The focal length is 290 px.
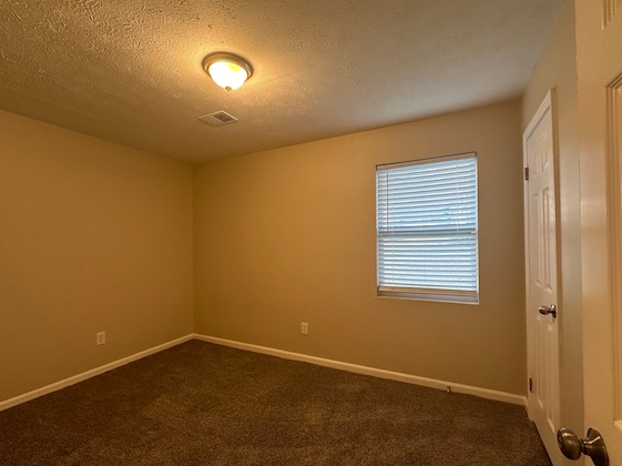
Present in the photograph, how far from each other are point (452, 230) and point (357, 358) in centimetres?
156

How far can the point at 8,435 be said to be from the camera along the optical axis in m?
1.99

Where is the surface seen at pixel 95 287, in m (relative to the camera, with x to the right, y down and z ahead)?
(-2.20, 0.57, 3.00)

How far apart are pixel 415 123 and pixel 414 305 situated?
1.67m

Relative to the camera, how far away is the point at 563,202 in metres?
1.48

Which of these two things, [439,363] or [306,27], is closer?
[306,27]

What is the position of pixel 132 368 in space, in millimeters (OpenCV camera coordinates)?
(-1872, 1430, 3062)

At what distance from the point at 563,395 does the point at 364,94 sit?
2.22 metres

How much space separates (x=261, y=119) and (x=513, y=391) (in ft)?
10.2

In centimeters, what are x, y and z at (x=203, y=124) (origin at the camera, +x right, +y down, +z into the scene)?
(-101, -101, 279)

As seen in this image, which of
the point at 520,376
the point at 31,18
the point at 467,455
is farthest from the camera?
the point at 520,376

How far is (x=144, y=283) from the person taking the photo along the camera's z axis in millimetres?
3461

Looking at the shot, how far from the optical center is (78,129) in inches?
111

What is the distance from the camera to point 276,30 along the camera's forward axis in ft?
5.21

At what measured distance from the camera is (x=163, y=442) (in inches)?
75.7

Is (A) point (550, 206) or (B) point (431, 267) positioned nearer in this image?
(A) point (550, 206)

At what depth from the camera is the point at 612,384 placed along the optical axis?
0.54 metres

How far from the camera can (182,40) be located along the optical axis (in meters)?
1.65

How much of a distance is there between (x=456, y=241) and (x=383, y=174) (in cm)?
92

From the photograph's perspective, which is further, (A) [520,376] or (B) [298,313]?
(B) [298,313]

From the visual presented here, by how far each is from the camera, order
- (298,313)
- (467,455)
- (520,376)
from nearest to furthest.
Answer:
(467,455) → (520,376) → (298,313)

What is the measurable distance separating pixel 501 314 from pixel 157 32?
3.02 metres

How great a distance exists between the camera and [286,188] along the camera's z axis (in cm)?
340
